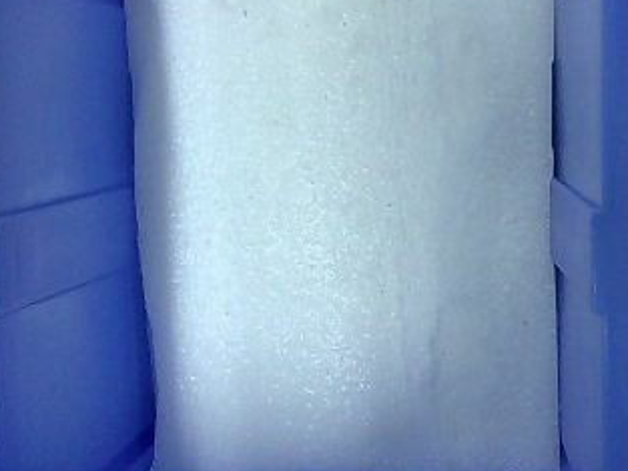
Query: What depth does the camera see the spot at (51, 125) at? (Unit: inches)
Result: 12.8 inches from the camera.
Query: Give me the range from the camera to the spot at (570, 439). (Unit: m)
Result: Depth: 0.339 metres.
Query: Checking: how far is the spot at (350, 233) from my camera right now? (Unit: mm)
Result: Estimated at 375 millimetres.
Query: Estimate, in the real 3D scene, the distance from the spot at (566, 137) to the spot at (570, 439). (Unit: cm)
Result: Close to 11.1 centimetres.
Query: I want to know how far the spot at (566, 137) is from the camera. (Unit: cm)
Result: I'd say 33.6 centimetres.
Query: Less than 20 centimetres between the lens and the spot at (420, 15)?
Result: No.
